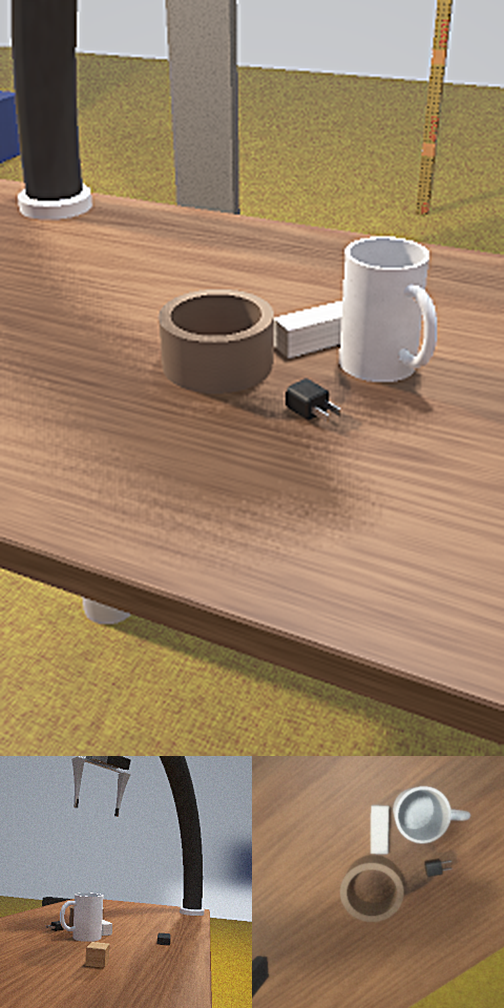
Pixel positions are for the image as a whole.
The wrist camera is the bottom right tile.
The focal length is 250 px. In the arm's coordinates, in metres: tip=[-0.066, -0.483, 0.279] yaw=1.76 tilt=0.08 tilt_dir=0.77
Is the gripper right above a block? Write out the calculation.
Block: pixel (379, 829)
Going straight down, the gripper lands at: (388, 839)
Error right in the image ~ -0.015 m
Error up in the image ~ 0.021 m
Image right, in the arm's axes = (cos(yaw), sin(yaw)) = (cos(1.76), sin(1.76)) = (-0.188, 0.982)
Image up, in the arm's axes = (-sin(yaw), cos(yaw)) = (-0.982, -0.188)
Move = error right * image right + error up * image up = -0.015 * (-0.188, 0.982) + 0.021 * (-0.982, -0.188) = (-0.018, -0.019) m
Goal = tip + move = (-0.066, -0.483) + (-0.018, -0.019) = (-0.084, -0.502) m
Length of the move = sqrt((-0.018)**2 + (-0.019)**2) = 0.026 m
Lined up (within 0.02 m)? 0.026 >= 0.02, so no
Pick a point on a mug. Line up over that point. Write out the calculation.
Mug: pixel (424, 813)
Going straight down, the gripper lands at: (388, 839)
Error right in the image ~ 0.055 m
Error up in the image ~ 0.044 m
Image right, in the arm's axes = (cos(yaw), sin(yaw)) = (cos(1.76), sin(1.76)) = (-0.188, 0.982)
Image up, in the arm's axes = (-sin(yaw), cos(yaw)) = (-0.982, -0.188)
Move = error right * image right + error up * image up = 0.055 * (-0.188, 0.982) + 0.044 * (-0.982, -0.188) = (-0.054, 0.046) m
Goal = tip + move = (-0.066, -0.483) + (-0.054, 0.046) = (-0.120, -0.437) m
Length of the move = sqrt((-0.054)**2 + 0.046**2) = 0.071 m
Lined up already (within 0.02 m)? 0.071 >= 0.02, so no
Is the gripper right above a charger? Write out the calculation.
Charger: pixel (435, 867)
Going straight down, the gripper lands at: (388, 839)
Error right in the image ~ 0.075 m
Error up in the image ~ -0.039 m
Image right, in the arm's axes = (cos(yaw), sin(yaw)) = (cos(1.76), sin(1.76)) = (-0.188, 0.982)
Image up, in the arm's axes = (-sin(yaw), cos(yaw)) = (-0.982, -0.188)
Move = error right * image right + error up * image up = 0.075 * (-0.188, 0.982) + (-0.039) * (-0.982, -0.188) = (0.024, 0.081) m
Goal = tip + move = (-0.066, -0.483) + (0.024, 0.081) = (-0.042, -0.402) m
Length of the move = sqrt(0.024**2 + 0.081**2) = 0.084 m
Lined up (within 0.02 m)? 0.084 >= 0.02, so no
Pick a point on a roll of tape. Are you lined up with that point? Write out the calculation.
Roll of tape: pixel (366, 907)
Going straight down, the gripper lands at: (388, 839)
Error right in the image ~ -0.036 m
Error up in the image ~ -0.109 m
Image right, in the arm's axes = (cos(yaw), sin(yaw)) = (cos(1.76), sin(1.76)) = (-0.188, 0.982)
Image up, in the arm's axes = (-sin(yaw), cos(yaw)) = (-0.982, -0.188)
Move = error right * image right + error up * image up = -0.036 * (-0.188, 0.982) + (-0.109) * (-0.982, -0.188) = (0.114, -0.015) m
Goal = tip + move = (-0.066, -0.483) + (0.114, -0.015) = (0.048, -0.498) m
Length of the move = sqrt(0.114**2 + (-0.015)**2) = 0.115 m
Lined up (within 0.02 m)? 0.115 >= 0.02, so no
